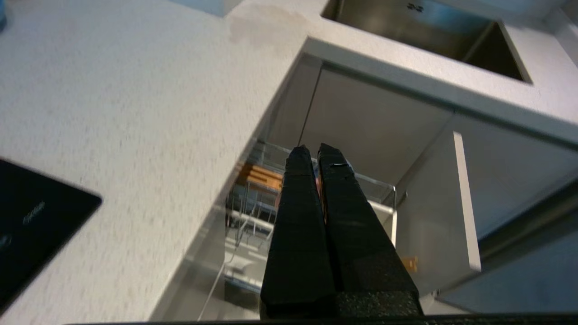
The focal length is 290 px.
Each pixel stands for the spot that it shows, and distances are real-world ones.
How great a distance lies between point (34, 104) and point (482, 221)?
3.330ft

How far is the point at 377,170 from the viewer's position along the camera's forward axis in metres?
0.82

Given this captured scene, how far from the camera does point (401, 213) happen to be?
2.435 ft

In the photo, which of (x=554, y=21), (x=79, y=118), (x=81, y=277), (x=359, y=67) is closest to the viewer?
(x=81, y=277)

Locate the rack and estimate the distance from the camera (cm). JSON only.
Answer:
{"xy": [383, 186], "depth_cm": 71.0}

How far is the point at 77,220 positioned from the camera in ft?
0.83

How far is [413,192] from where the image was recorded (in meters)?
0.69

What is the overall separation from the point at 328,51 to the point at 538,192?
0.61 metres

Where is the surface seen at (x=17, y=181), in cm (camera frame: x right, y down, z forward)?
(-24.7, 1.6, 26.6)

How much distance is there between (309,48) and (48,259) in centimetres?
54.1

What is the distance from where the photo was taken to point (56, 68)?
0.37m

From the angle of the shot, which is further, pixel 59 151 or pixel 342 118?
pixel 342 118

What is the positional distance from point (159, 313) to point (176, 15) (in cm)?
47.4

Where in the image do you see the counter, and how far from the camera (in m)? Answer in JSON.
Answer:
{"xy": [135, 113], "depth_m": 0.348}

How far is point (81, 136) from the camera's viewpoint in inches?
12.47

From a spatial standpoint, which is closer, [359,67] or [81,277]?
[81,277]

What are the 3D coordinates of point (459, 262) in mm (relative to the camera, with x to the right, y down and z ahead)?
(242, 139, 411)

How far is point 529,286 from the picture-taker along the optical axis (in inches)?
34.97

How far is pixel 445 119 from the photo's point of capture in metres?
0.64
